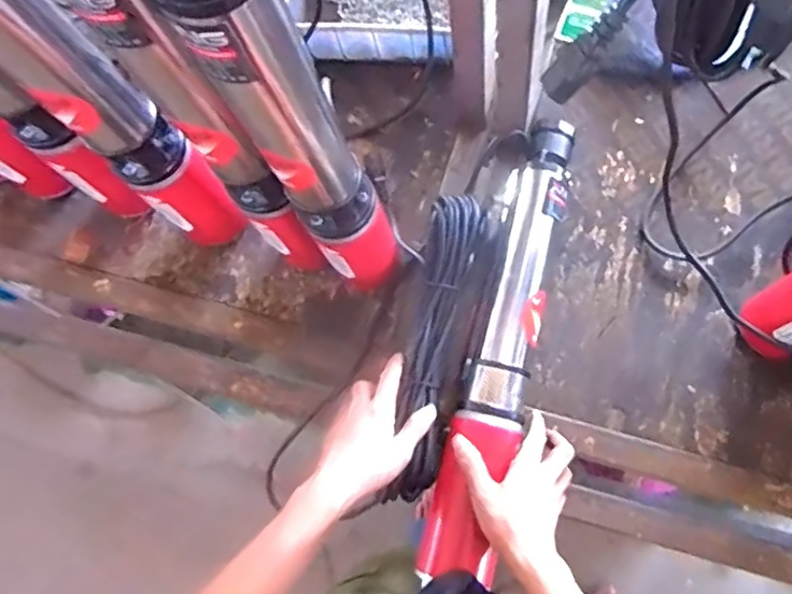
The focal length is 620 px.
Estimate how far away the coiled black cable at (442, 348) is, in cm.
69.0
